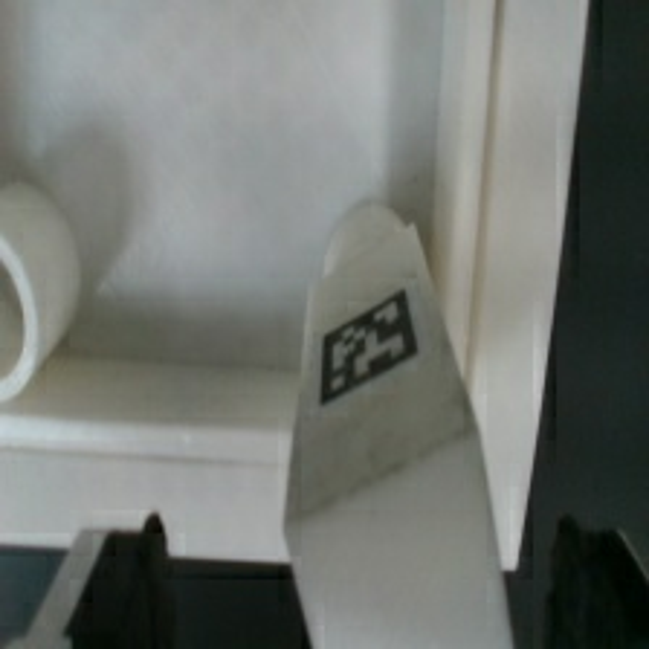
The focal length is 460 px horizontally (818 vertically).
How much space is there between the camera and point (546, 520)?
7.09 inches

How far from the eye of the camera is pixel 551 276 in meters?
0.129

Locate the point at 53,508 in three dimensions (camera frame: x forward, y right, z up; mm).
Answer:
(146, -88, -34)

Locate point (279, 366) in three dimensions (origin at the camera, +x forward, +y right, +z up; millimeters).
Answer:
(165, -18, -10)

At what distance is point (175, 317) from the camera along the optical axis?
6.34 inches

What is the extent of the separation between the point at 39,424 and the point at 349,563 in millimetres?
115

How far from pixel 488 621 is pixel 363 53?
0.102 m

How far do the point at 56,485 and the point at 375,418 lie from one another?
115mm

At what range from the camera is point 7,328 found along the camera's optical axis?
146 millimetres

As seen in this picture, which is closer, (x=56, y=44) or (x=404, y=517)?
(x=404, y=517)

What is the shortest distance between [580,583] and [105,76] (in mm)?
147

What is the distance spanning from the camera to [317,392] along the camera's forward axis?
0.095 m

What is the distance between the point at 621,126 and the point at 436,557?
12.3 cm

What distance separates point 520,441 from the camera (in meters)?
0.141

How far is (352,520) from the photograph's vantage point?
2.81 inches

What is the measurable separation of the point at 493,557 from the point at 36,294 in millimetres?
129

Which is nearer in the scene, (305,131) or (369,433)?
(369,433)

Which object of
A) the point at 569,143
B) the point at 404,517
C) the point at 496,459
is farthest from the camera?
the point at 496,459

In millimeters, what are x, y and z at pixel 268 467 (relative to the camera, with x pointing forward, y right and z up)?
(144, -19, -26)

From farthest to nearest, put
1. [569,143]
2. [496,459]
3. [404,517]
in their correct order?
[496,459]
[569,143]
[404,517]

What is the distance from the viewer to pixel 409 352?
0.091 metres

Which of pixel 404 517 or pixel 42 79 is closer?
pixel 404 517

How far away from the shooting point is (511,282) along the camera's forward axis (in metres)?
0.130
